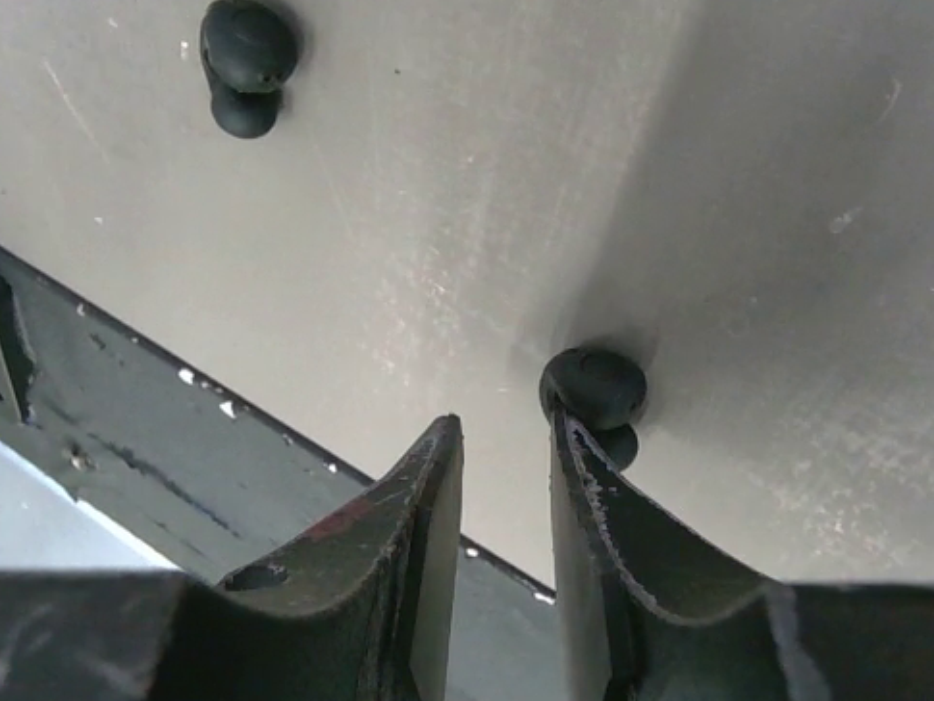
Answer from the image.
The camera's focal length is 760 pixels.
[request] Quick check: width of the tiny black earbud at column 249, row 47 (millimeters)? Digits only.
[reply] 17
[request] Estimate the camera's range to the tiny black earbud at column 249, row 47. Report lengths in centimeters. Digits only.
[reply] 13.7
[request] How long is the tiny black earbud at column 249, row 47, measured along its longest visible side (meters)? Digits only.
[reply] 0.026
